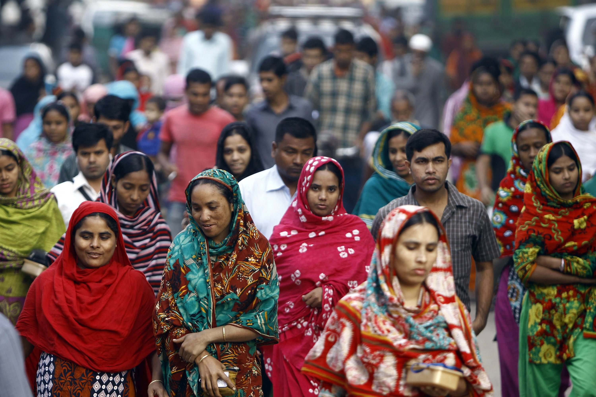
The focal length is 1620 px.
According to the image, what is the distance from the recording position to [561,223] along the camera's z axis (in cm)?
923

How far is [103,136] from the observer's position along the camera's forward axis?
11.7 metres

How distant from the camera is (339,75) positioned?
1844 centimetres

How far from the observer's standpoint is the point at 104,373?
7.95 meters

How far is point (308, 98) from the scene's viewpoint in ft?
60.8

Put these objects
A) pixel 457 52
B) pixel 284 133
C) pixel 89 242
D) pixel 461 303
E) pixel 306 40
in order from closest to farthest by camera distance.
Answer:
pixel 461 303 < pixel 89 242 < pixel 284 133 < pixel 306 40 < pixel 457 52

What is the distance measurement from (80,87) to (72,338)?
1812 centimetres

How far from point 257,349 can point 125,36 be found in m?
28.0

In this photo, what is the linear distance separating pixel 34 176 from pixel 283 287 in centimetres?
238

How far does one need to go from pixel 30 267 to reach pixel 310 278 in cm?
199

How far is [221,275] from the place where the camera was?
7758 mm

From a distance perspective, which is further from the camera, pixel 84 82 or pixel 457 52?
pixel 457 52

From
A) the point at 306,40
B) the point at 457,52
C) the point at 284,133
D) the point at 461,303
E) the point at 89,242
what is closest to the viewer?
the point at 461,303

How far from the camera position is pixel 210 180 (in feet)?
26.0

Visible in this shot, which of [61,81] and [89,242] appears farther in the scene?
[61,81]

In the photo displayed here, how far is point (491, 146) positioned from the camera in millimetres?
14812

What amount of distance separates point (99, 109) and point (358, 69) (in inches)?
222

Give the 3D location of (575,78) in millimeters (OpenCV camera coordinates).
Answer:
(3202, -1385, 18625)

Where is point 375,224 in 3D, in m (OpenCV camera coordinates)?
(0.44, 0.14, 9.16)

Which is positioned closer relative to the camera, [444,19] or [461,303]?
[461,303]

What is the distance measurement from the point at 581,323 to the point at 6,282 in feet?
11.3

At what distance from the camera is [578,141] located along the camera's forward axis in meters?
14.9

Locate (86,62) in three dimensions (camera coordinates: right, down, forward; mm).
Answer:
(-3884, -2507, 29687)
